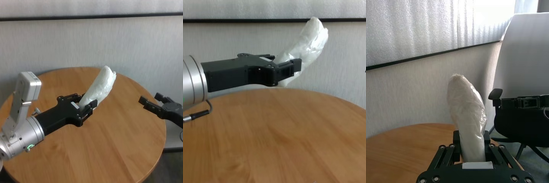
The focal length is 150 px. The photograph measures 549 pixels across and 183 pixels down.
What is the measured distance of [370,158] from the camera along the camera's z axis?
45.1 centimetres

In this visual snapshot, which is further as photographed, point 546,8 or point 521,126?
point 546,8

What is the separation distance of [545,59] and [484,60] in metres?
0.485

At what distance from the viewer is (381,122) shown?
1.893 feet

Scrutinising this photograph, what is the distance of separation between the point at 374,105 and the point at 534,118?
999 millimetres

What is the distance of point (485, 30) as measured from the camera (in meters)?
1.096

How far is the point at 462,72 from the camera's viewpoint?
3.214ft

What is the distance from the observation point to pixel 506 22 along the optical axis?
1.408 metres

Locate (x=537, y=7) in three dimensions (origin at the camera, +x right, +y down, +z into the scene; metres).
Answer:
(1.225, -1.295, 2.262)

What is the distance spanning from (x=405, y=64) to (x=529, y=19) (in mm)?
1179

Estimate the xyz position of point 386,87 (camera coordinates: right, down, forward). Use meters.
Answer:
(-0.267, -0.013, 0.565)

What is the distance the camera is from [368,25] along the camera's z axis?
0.455 m

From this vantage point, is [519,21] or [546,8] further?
[546,8]

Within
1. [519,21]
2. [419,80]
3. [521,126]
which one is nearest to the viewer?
[419,80]

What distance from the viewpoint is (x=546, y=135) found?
37.40 inches

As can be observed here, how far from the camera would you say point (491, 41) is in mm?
1228

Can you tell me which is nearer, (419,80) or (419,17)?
(419,17)

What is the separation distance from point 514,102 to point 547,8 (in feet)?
8.488

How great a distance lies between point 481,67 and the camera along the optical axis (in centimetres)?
119.7

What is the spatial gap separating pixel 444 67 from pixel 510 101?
59.6cm

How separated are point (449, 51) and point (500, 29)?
29.41 inches

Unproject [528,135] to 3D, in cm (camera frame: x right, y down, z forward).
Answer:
(48.7, 30.3, 99.7)

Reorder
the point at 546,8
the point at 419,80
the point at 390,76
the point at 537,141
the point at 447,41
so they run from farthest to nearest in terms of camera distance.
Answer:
the point at 546,8 → the point at 537,141 → the point at 447,41 → the point at 419,80 → the point at 390,76
